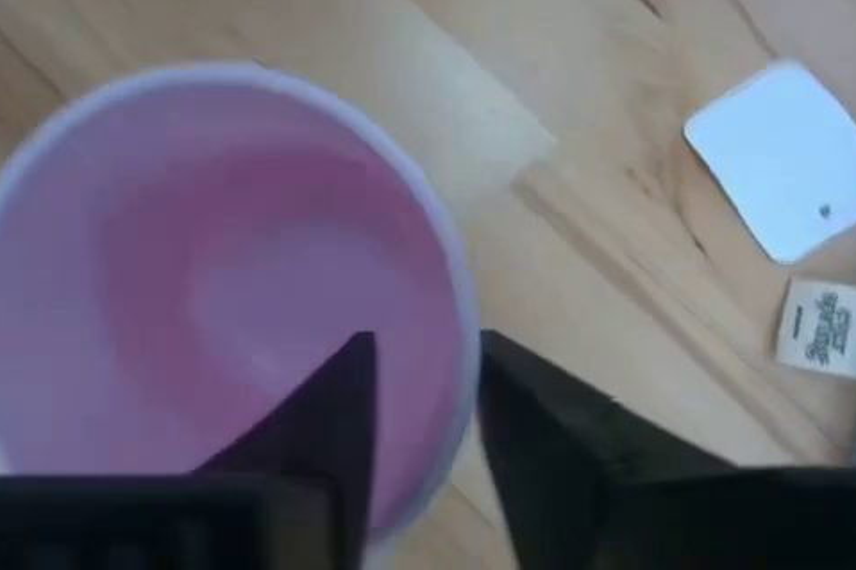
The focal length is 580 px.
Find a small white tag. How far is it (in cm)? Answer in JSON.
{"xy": [844, 320], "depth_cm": 15.5}
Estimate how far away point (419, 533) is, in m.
0.18
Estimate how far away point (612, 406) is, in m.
0.07
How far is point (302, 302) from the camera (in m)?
0.15
